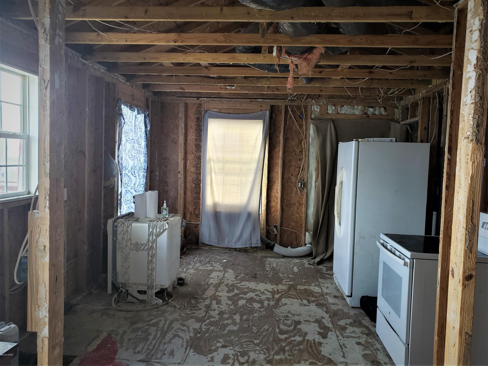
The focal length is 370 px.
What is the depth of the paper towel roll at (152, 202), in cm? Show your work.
Endpoints: (151, 190), (151, 217)
True size ~ 29.4 cm
Apparent size = 217 - 190 = 27 px
Depth = focal length * true size / apparent size = 370 * 29.4 / 27 = 402.9 cm
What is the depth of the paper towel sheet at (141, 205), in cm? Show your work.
Endpoints: (140, 193), (140, 217)
True size ~ 25.7 cm
Apparent size = 217 - 193 = 24 px
Depth = focal length * true size / apparent size = 370 * 25.7 / 24 = 396.2 cm
